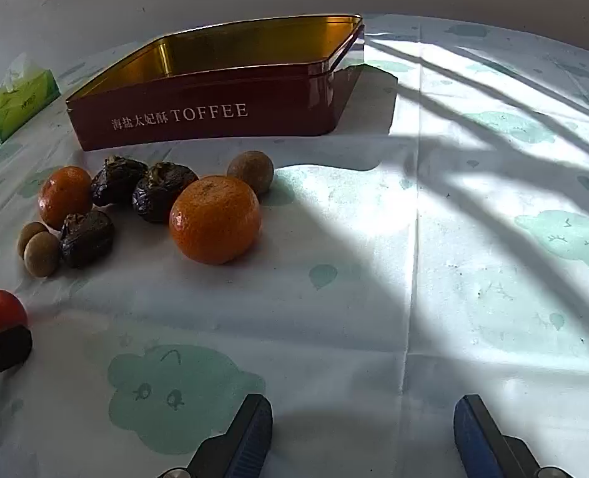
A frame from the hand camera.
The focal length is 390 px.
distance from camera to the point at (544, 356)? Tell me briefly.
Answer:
The camera is 4.6 inches from the point at (544, 356).
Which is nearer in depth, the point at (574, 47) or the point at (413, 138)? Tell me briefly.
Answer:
The nearer one is the point at (413, 138).
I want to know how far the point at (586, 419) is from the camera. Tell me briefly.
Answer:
It's about 3.7 inches away.
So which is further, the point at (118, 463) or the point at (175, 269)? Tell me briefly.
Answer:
The point at (175, 269).
